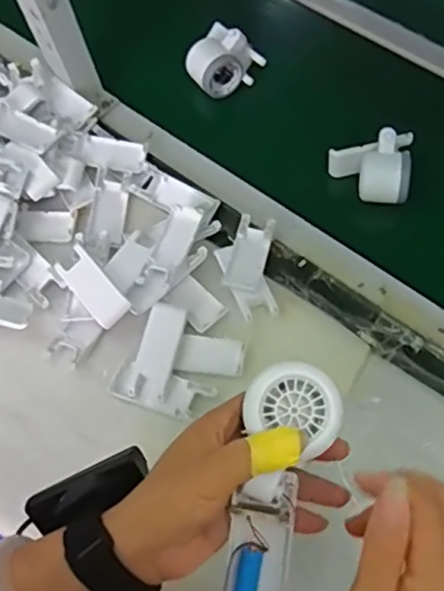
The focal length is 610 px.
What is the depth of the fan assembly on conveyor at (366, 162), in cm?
71.1
